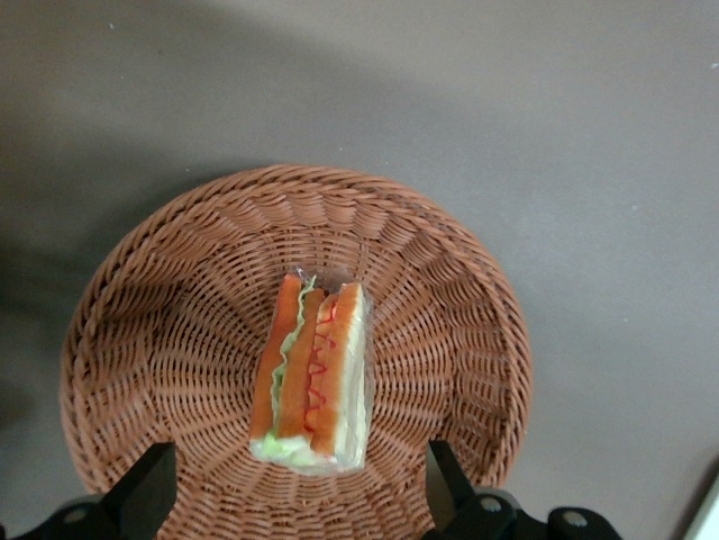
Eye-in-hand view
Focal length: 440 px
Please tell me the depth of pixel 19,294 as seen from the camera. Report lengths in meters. It's roughly 0.288 m from the lens.
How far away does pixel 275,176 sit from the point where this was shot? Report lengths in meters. Its depth is about 0.242 m.
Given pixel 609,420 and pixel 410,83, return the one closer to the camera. That would be pixel 410,83.
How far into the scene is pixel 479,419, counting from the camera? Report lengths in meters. Somewhere near 0.307 m.
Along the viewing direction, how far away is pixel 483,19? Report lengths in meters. Maybe 0.290 m.
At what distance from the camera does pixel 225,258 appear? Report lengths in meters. Close to 0.286 m.
